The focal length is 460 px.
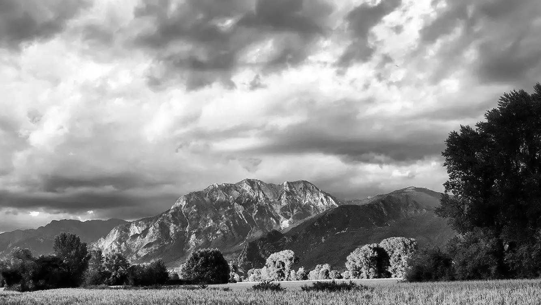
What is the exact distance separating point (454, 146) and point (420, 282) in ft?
47.5

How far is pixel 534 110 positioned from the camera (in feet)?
149

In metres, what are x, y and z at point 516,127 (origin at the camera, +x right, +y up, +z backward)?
(24.60, 2.43, -46.38)

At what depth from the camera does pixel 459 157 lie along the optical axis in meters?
46.6

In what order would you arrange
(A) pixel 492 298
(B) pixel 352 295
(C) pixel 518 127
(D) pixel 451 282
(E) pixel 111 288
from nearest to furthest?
(A) pixel 492 298
(B) pixel 352 295
(D) pixel 451 282
(C) pixel 518 127
(E) pixel 111 288

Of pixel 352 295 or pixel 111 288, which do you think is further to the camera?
pixel 111 288

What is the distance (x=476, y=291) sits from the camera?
2581 centimetres

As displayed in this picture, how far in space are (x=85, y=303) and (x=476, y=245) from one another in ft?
120

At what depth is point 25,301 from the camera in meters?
39.3

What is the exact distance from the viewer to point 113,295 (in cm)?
4187

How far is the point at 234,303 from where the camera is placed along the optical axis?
25653mm

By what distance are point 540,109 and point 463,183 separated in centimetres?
1011

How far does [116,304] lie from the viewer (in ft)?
96.1

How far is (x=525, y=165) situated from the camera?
44.5 metres

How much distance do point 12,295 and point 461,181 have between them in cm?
5224

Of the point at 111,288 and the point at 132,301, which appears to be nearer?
the point at 132,301

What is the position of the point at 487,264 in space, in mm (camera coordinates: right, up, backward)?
(21942, -11361, -46594)

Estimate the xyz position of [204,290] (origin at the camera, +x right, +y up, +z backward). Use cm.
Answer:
(-711, -1487, -4969)

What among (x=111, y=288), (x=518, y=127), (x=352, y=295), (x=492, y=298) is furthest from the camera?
(x=111, y=288)

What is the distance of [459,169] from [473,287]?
60.8 ft

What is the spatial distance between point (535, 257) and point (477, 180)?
860 centimetres

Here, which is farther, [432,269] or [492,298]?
[432,269]

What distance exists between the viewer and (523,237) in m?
44.1
